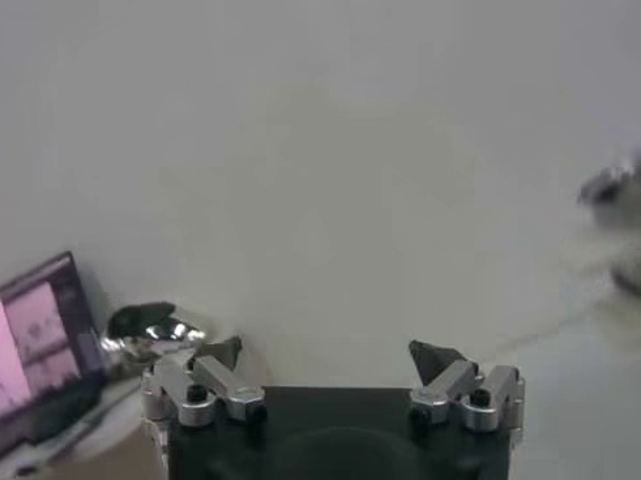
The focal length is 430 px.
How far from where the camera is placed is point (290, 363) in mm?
756

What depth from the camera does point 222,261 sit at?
765mm

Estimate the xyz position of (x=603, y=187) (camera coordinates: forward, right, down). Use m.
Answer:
(0.399, 0.261, -0.049)

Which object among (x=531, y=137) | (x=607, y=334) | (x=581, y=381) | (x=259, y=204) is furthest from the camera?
(x=259, y=204)

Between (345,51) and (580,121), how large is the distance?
36.0 cm

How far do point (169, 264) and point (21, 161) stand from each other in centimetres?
38.1

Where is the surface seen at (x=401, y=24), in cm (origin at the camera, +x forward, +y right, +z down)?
(65.6, 12.3, -32.9)

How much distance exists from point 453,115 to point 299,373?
0.496m

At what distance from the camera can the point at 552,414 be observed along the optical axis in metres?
0.477

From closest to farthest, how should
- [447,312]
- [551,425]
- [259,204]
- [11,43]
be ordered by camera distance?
1. [551,425]
2. [447,312]
3. [259,204]
4. [11,43]

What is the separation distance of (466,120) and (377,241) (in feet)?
0.747

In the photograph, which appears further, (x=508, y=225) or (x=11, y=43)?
(x=11, y=43)

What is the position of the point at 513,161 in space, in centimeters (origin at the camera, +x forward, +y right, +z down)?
(64.1, 28.5, -11.7)

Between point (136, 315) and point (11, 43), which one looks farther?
point (11, 43)

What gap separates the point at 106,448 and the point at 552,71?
736 millimetres

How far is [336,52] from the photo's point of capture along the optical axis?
682mm

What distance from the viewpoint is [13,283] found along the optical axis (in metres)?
0.848

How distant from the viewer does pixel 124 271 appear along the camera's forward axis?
2.672 feet

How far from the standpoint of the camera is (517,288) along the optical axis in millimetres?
658

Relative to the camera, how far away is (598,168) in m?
0.616

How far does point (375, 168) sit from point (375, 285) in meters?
0.188

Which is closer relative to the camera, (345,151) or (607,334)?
(607,334)

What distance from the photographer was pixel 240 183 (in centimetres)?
74.2
